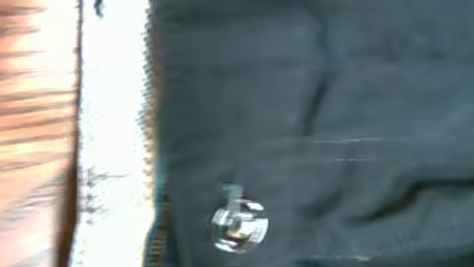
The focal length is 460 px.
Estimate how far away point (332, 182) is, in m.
0.164
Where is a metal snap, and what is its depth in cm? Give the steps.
Pixel: (239, 226)
Edge pixels: (229, 251), (248, 201)
Span in the image = sqrt((248 - 229)**2 + (251 - 201)**2) = 53 px
Actual span ~ 1.8 cm
Depth = focal length * actual span / span in the image = 460 * 1.8 / 53 = 15.6 cm
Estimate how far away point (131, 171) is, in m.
0.130
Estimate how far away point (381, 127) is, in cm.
16.5
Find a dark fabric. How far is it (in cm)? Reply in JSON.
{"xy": [450, 121], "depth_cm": 17.7}
